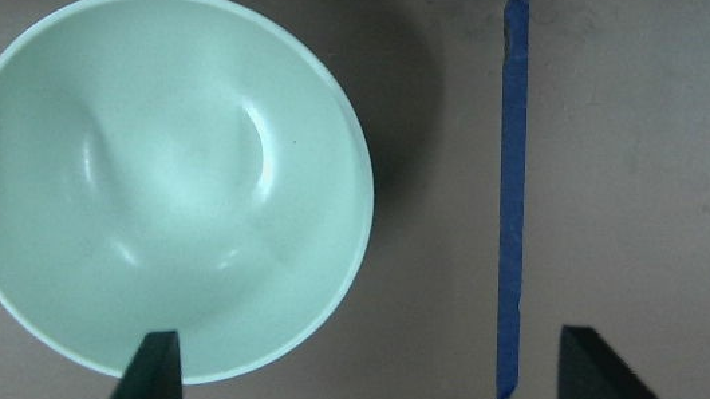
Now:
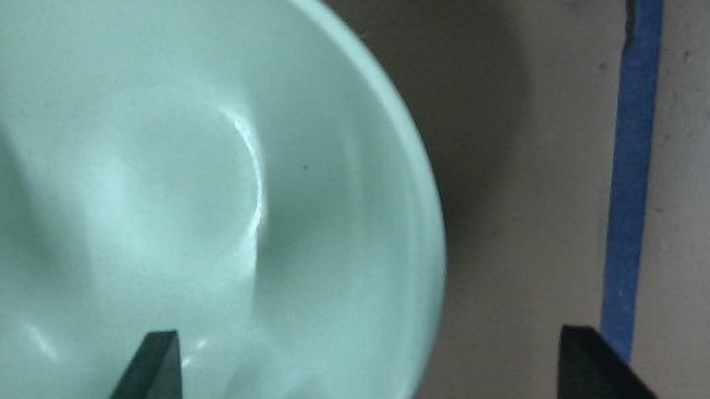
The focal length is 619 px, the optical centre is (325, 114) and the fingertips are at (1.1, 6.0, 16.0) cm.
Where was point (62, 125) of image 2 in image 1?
[134, 115]
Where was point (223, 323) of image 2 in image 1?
[240, 247]
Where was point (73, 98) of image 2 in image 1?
[142, 97]
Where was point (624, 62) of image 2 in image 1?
[505, 69]
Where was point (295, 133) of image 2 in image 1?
[287, 119]
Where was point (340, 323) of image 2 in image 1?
[316, 241]
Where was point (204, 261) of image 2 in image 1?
[227, 207]
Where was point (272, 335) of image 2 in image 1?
[273, 253]
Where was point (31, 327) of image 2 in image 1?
[116, 248]
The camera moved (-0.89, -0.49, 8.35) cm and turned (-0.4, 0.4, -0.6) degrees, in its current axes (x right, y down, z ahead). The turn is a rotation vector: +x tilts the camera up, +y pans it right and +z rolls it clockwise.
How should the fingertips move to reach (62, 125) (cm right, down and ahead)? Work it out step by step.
In image 1: (134, 115)
Lens distortion: small
Corrected for the turn = (134, 115) rotated by (0.4, -0.4, 0.6) degrees = (129, 109)
Parallax in x = 129 - 62 = 67 px
Pixels from centre = 129 - 325 = -196 px
Depth = (focal length * move right - pixels from centre * move ahead) / parallax = (619 * (-0.89) - (-196) * 8.35) / 67 = (-550.91 - (-1636.6)) / 67 = 1085.69 / 67 = 16.2 cm
Right of the camera = (x - centre x) * depth / focal length = (62 - 325) * 16.2 / 619 = -6.9 cm
Down from the camera = (y - centre y) * depth / focal length = (125 - 114) * 16.2 / 619 = 0.3 cm
From the fingertips = (right, down, depth) - fingertips = (-6.9, 0.3, 16.2) - (1.1, 6.0, 16.0) = (-8.0, -5.7, 0.2) cm
If I closed now, would that point be between the fingertips? no
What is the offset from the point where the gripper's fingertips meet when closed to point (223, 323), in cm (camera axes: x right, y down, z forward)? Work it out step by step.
In image 1: (240, 247)
Lens distortion: small
Corrected for the turn = (240, 247) rotated by (0.4, -0.4, 0.6) degrees = (234, 242)
Parallax in y = 242 - 323 = -81 px
Pixels from centre = 242 - 114 = 128 px
Depth = (focal length * move down - pixels from centre * move ahead) / parallax = (619 * (-0.49) - 128 * 8.35) / (-81) = (-303.31 - 1068.8) / (-81) = -1372.11 / (-81) = 16.9 cm
Right of the camera = (x - centre x) * depth / focal length = (223 - 325) * 16.9 / 619 = -2.8 cm
Down from the camera = (y - centre y) * depth / focal length = (323 - 114) * 16.9 / 619 = 5.7 cm
From the fingertips = (right, down, depth) - fingertips = (-2.8, 5.7, 16.9) - (1.1, 6.0, 16.0) = (-3.9, -0.3, 0.9) cm
If I closed now, would that point be between the fingertips? maybe
